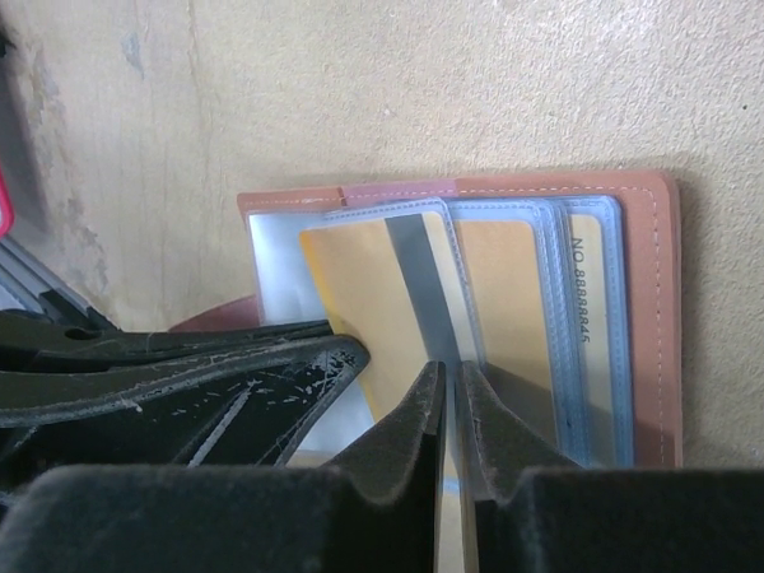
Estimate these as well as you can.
Without touching the camera, which way should the tan-brown card holder at pixel (660, 318) be moved sideways so that it's centred horizontally in the frame?
Answer:
left
If the gold credit card at pixel (353, 280) were picked up and set down at the tan-brown card holder at pixel (660, 318), which way would it have moved across the image: left or right?
Answer:
right
